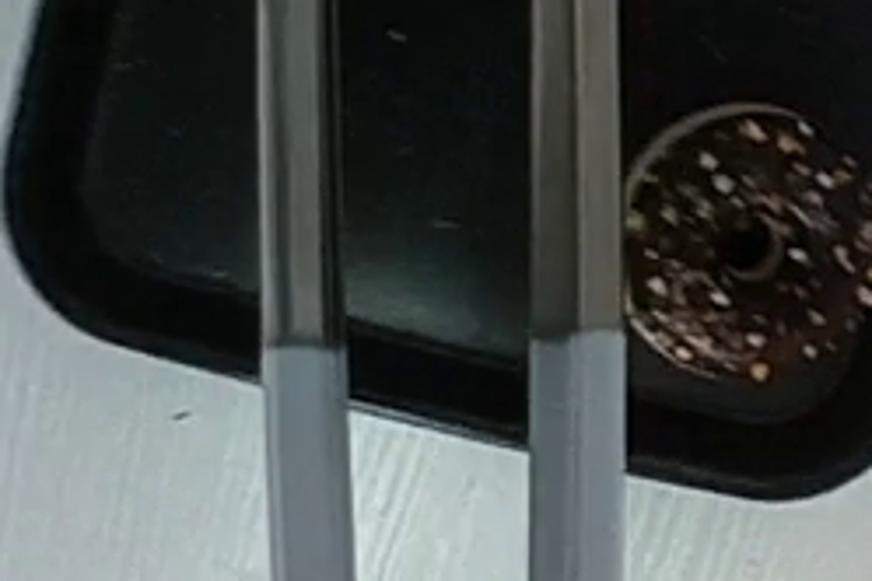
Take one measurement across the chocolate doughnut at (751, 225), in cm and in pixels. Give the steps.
True span ≈ 6.7 cm
Edge pixels: (758, 106), (758, 383)
Span in the image = 383 - 106 = 277 px
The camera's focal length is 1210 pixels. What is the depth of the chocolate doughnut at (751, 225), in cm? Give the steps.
Distance from the camera = focal length * true span / span in the image = 1210 * 6.7 / 277 = 29.3 cm
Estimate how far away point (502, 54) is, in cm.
30.9
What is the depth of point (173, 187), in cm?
30.9
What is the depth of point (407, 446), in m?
0.312
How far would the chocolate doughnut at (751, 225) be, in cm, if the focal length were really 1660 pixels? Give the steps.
Distance from the camera = focal length * true span / span in the image = 1660 * 6.7 / 277 = 40.2 cm
